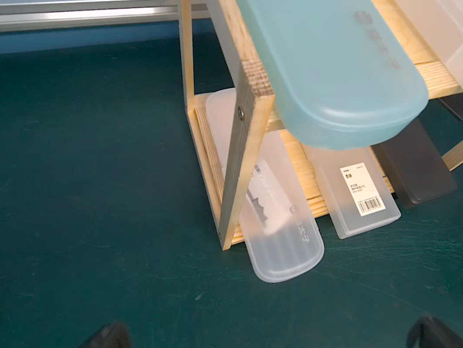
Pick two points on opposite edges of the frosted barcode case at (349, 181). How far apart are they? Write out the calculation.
Real size ≈ 7.1 cm
Edge pixels: (321, 193), (379, 170)
Size in the image = √((379 − 321)² + (193 − 170)²) = 62 px
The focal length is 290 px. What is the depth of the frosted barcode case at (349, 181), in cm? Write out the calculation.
Depth = focal length × real size ÷ size in the image = 290 × 7.1 ÷ 62 = 33.2 cm
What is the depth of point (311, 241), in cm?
28.8
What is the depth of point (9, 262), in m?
0.262
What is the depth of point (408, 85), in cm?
12.8
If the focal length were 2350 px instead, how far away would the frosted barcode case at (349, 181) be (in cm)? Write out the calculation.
Depth = focal length × real size ÷ size in the image = 2350 × 7.1 ÷ 62 = 269.1 cm
